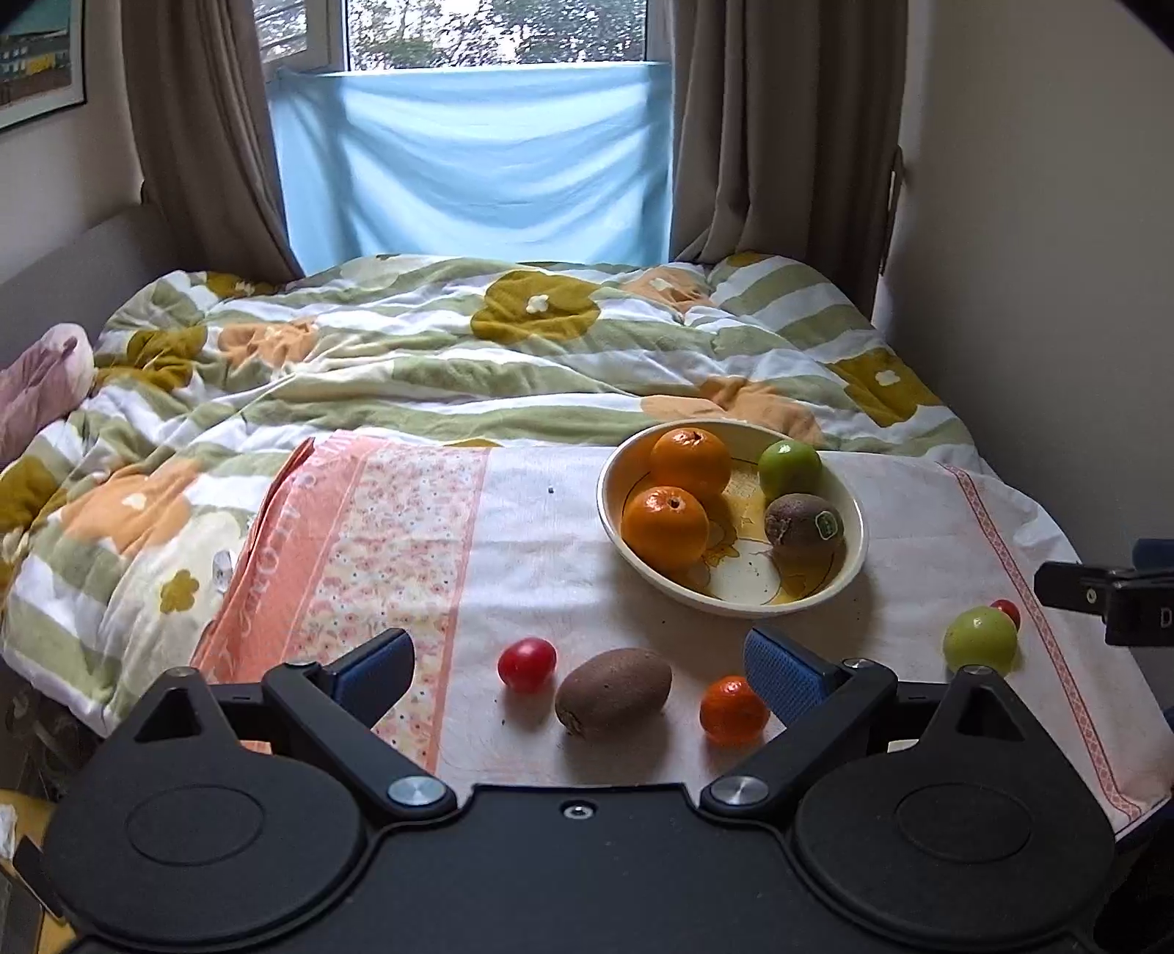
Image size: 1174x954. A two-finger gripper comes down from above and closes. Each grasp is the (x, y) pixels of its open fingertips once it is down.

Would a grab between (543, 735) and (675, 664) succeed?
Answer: Yes

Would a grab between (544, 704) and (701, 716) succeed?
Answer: No

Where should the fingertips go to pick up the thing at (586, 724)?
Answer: [[563, 654], [666, 757]]

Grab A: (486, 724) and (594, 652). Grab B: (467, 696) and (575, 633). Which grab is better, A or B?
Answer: B

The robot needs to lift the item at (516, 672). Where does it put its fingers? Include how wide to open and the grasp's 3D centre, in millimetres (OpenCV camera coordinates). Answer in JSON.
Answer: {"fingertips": [[527, 730], [529, 620]], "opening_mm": 75, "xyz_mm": [-29, 95, 308]}

